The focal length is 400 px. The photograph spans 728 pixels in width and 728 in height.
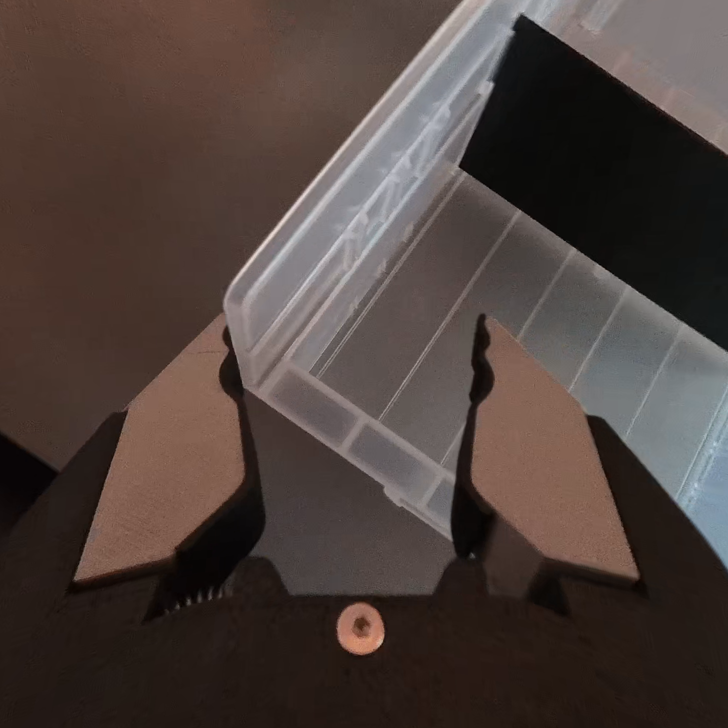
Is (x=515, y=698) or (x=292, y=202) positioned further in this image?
(x=292, y=202)

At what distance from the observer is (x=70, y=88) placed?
0.19 meters

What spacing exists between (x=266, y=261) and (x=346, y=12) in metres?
0.21

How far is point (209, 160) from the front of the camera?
19.5 cm

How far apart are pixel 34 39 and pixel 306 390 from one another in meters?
0.23

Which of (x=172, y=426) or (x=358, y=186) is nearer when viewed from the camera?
(x=172, y=426)

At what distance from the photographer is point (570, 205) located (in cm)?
18.3

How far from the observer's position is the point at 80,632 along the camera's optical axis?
5.3 cm

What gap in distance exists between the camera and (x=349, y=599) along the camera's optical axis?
54 mm

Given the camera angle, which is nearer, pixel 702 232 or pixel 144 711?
pixel 144 711

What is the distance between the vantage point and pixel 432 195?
201 mm

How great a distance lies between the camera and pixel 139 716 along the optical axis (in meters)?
0.04

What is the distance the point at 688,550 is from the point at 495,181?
17.7 cm

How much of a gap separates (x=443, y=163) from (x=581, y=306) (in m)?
0.10

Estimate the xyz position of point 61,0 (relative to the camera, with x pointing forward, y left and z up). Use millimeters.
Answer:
(197, 154, 185)

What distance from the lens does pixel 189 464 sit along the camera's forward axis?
7.6cm

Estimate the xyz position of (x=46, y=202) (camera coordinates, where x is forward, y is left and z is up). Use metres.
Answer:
(0.183, 0.147, 0.075)
